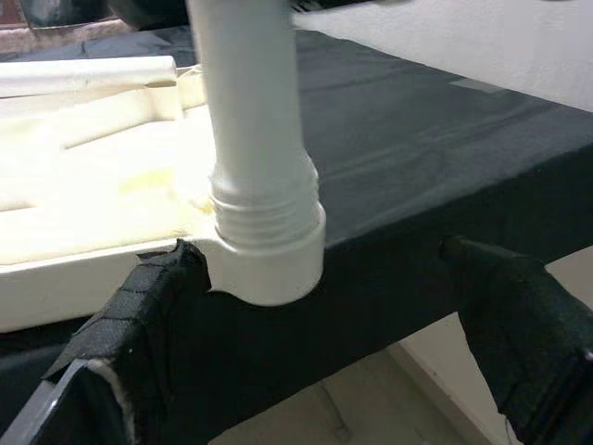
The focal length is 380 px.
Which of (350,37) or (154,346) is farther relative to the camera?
(350,37)

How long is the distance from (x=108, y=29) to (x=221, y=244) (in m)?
1.174

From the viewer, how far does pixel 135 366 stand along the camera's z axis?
0.064m

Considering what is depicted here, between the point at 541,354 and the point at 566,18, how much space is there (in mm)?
462

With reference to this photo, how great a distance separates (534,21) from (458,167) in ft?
0.883

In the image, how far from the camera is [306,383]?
0.678 feet

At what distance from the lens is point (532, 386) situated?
0.068 meters

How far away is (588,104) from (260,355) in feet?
1.409

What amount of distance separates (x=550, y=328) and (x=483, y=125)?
12.87 inches

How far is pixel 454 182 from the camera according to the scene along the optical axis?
0.842ft

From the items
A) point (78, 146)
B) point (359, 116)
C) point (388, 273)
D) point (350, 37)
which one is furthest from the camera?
point (350, 37)

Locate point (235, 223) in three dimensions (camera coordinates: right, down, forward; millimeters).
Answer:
(-24, 1, 147)

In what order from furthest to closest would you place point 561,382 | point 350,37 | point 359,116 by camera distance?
point 350,37
point 359,116
point 561,382

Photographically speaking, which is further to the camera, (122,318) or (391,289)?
(391,289)

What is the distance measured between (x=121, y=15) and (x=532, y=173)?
94.9 centimetres

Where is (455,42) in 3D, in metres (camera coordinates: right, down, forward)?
(0.216, -0.243, 0.507)

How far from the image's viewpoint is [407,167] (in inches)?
10.86

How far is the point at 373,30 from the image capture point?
0.645m

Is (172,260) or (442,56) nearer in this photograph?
(172,260)

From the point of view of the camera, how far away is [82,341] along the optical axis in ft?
0.205

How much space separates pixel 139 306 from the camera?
0.069m

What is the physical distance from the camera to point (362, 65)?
21.57 inches

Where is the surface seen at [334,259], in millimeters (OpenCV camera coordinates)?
(19, 20, 191)
